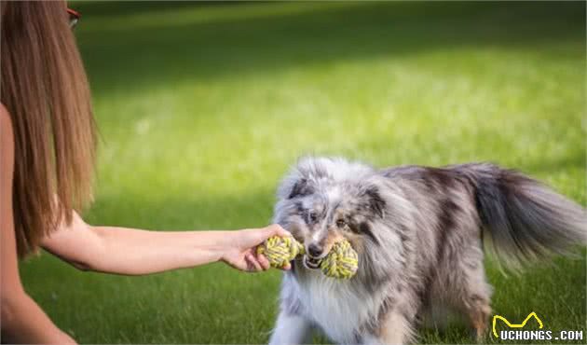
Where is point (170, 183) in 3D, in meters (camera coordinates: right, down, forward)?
(-1.32, 0.11, 10.38)

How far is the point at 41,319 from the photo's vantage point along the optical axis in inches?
119

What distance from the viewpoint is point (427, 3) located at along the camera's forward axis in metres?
23.1

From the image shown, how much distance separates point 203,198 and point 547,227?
16.1ft

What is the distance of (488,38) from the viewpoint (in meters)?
16.8

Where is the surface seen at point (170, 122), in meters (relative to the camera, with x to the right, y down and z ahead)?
(-1.72, -0.70, 13.62)

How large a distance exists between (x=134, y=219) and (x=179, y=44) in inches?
492

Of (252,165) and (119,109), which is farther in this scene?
(119,109)

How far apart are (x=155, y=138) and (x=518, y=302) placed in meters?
8.27

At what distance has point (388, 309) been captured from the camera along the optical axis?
4391 millimetres

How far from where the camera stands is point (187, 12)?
2692 cm

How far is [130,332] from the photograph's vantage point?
5.73m

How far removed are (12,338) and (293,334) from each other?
173 cm

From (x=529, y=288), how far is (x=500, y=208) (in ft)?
2.28

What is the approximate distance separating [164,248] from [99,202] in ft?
21.2

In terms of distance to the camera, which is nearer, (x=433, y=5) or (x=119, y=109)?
(x=119, y=109)

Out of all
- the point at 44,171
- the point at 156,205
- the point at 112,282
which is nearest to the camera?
the point at 44,171

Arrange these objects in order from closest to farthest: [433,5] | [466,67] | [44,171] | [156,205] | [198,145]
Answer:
[44,171]
[156,205]
[198,145]
[466,67]
[433,5]

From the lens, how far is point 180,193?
9.86 metres

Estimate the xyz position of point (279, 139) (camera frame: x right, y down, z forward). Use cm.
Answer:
(-16, -40, 1162)

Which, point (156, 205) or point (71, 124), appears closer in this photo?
point (71, 124)

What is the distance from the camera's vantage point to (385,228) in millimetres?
4312

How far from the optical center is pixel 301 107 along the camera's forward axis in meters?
13.4
